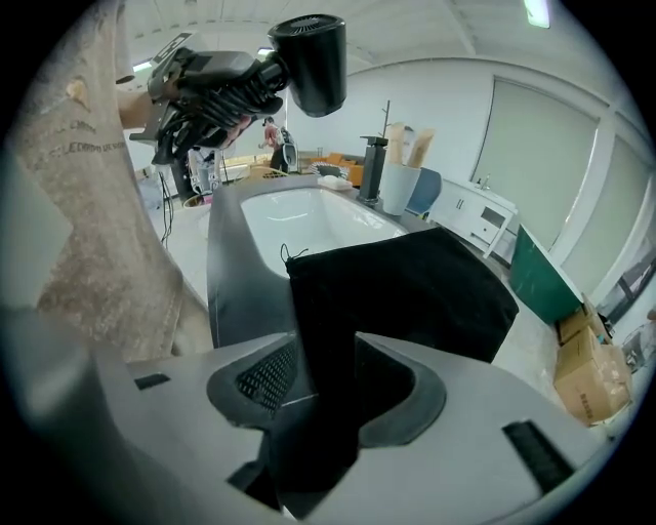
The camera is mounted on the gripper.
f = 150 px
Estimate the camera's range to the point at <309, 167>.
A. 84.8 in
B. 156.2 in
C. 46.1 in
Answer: B
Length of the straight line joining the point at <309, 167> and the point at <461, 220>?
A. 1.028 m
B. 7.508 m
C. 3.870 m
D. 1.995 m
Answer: C
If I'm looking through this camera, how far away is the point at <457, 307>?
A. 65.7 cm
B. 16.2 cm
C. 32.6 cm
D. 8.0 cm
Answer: B
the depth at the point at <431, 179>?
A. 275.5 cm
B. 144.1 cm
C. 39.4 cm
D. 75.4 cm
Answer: B
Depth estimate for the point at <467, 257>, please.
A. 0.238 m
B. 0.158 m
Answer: A
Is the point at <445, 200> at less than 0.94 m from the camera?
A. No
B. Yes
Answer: A
